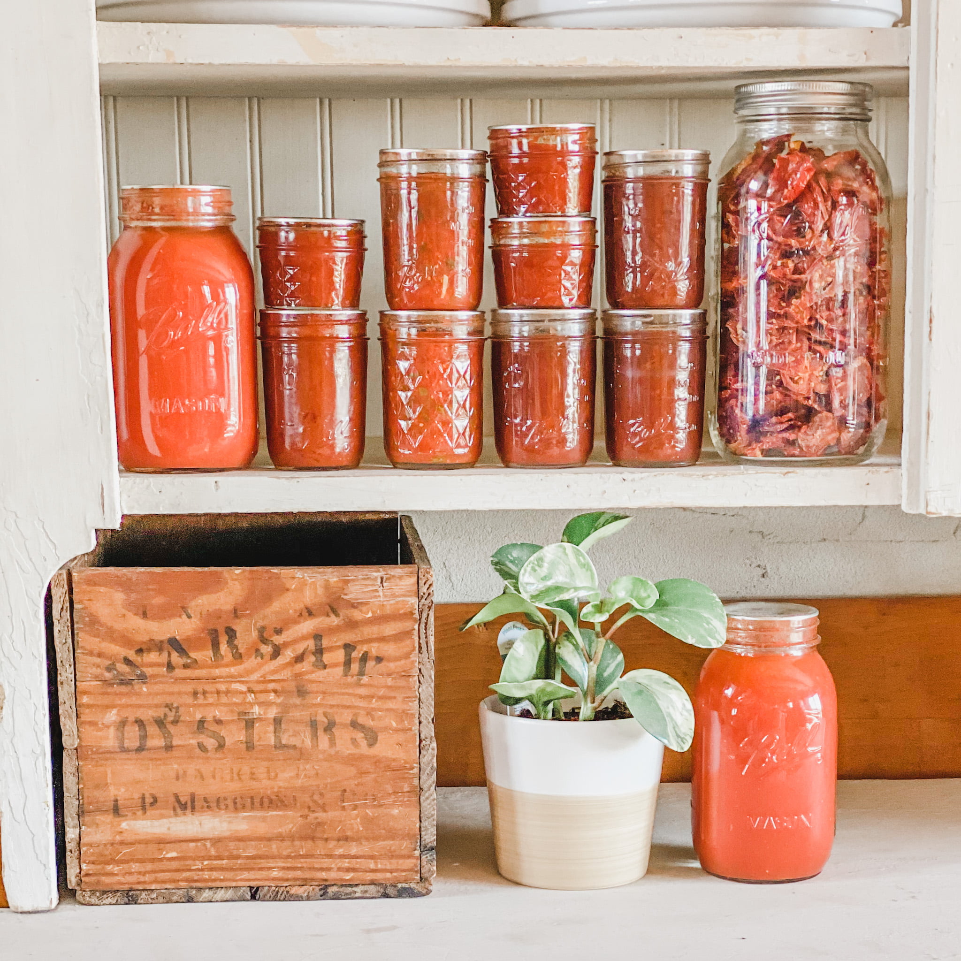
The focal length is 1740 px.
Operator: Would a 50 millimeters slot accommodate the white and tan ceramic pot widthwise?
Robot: Nope.
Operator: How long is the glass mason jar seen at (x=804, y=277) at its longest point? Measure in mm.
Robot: 235 millimeters.
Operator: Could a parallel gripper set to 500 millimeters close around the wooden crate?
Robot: Yep.
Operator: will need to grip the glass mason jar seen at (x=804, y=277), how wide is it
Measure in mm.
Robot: 103 millimeters.
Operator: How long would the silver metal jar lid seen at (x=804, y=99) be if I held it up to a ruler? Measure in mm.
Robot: 85 millimeters.
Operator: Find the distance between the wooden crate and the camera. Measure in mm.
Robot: 1045 millimeters.
